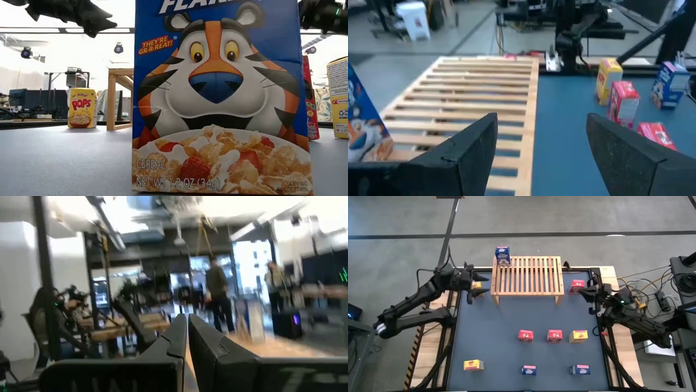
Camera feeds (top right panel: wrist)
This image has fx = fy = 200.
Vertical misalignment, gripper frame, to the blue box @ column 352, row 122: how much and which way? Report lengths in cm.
4.7cm down
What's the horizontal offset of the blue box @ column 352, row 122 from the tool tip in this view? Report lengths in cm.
18.5cm left
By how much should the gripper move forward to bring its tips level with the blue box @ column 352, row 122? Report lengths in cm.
Roughly 8.0cm
